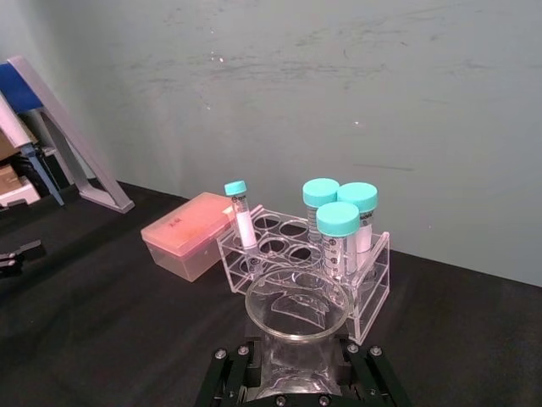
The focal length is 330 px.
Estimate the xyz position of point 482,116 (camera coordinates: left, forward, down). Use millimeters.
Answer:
(-335, 524, -139)

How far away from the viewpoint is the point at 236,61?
2.454ft

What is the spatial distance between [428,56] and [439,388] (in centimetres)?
48.0

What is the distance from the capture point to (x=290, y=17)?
24.61 inches

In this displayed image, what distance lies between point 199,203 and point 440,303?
1.058 feet

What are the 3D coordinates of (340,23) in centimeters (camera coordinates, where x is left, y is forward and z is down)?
(-12.1, 57.8, -31.6)

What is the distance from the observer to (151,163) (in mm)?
1196

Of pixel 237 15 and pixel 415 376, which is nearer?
pixel 415 376

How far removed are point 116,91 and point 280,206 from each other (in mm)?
685

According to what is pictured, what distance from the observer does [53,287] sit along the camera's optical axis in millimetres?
451

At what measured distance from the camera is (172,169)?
1.14 metres

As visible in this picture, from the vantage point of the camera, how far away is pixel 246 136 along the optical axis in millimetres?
846

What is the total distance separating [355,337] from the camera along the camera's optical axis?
0.978ft

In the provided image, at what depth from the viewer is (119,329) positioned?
36.6 cm

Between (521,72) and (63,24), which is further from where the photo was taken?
(63,24)

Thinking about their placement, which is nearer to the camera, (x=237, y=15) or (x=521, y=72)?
(x=521, y=72)

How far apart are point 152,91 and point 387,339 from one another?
0.94m

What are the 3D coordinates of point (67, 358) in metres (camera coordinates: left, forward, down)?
(0.212, 0.345, 0.161)

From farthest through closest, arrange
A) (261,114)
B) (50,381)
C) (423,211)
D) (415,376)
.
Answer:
1. (261,114)
2. (423,211)
3. (50,381)
4. (415,376)

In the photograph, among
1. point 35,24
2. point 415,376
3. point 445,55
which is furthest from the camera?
point 35,24

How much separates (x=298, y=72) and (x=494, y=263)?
1.746 ft

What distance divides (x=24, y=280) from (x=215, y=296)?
0.31m

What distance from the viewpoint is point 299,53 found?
25.63 inches
